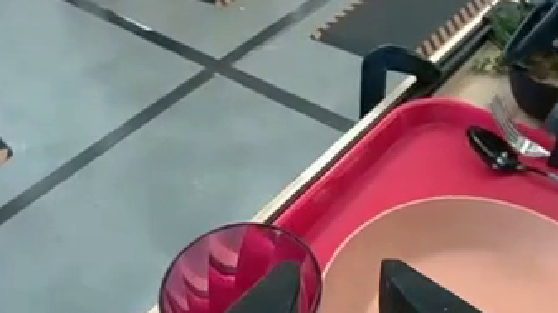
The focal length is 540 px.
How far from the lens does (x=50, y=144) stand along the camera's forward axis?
206.3 centimetres

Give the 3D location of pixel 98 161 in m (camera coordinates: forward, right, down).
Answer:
(1.961, -0.651, 0.020)

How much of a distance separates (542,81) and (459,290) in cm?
26.2

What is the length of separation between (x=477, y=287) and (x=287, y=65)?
189.8cm

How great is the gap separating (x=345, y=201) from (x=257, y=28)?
2090 mm

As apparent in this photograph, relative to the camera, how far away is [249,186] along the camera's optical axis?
1.777 m

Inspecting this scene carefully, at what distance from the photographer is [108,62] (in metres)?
2.455

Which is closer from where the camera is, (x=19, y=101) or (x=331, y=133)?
(x=331, y=133)

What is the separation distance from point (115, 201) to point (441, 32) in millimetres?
1519

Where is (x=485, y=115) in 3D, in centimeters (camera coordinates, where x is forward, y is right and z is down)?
(58.6, 22.8, -4.5)

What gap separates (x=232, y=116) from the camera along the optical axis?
6.763ft

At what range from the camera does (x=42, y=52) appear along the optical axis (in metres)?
2.572

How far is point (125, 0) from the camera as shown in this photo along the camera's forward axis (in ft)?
9.442

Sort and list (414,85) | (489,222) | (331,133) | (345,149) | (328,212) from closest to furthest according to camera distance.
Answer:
(489,222), (328,212), (345,149), (414,85), (331,133)

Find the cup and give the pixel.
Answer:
(235, 280)

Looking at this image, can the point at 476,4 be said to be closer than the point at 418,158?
No

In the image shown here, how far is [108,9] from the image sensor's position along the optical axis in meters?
2.833

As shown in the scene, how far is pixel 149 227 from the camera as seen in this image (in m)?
1.699
